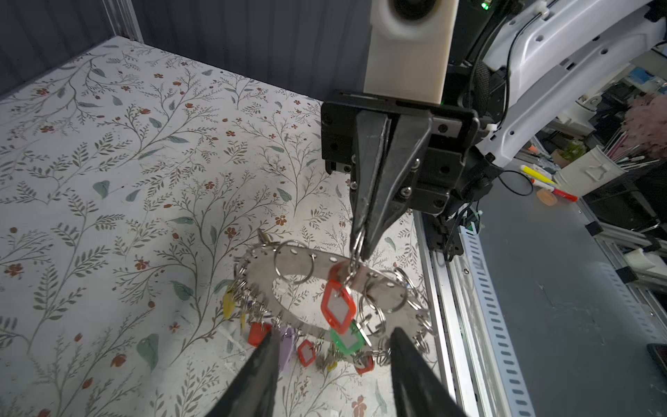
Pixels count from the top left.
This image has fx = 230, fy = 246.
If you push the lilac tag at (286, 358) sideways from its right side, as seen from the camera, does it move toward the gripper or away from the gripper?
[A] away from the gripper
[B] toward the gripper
[A] away from the gripper
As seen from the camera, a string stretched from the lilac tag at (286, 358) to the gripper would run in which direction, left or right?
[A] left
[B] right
[B] right
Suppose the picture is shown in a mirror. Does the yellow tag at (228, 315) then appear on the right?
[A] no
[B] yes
[B] yes
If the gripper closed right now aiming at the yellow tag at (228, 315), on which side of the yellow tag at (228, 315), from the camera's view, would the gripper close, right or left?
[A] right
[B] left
[A] right
